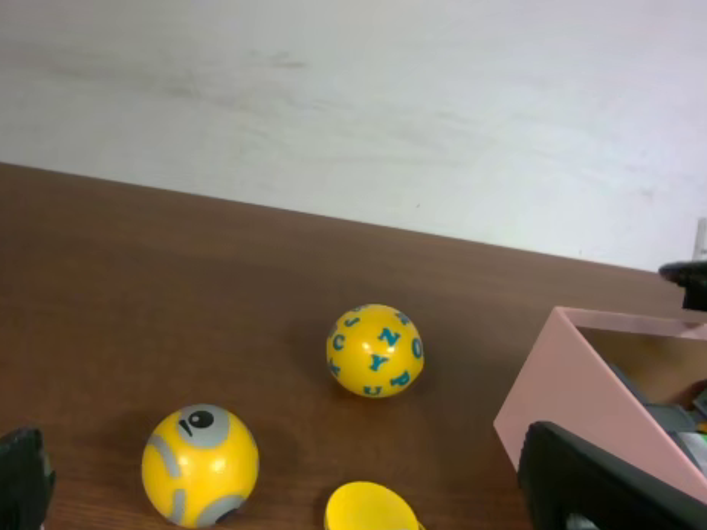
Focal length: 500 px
Operator: Suppose the picture is reflected across a vertical line. Would the lettered ball @ column 374, row 349 then sit to the right or left of the yellow ball @ column 202, row 449?
Robot: left
Operator: If the yellow ball @ column 202, row 449 were pulled directly toward the lettered ball @ column 374, row 349, would it move to the right or left in the image?
Robot: right
